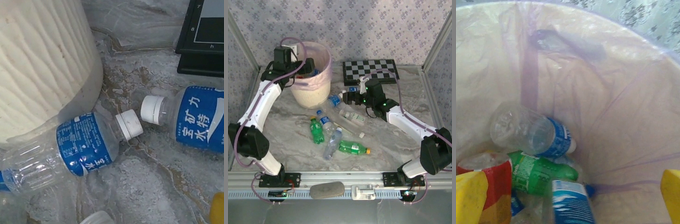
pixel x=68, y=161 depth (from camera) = 10 inches
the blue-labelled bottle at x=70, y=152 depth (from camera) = 10 inches
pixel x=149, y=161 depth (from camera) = 12 inches
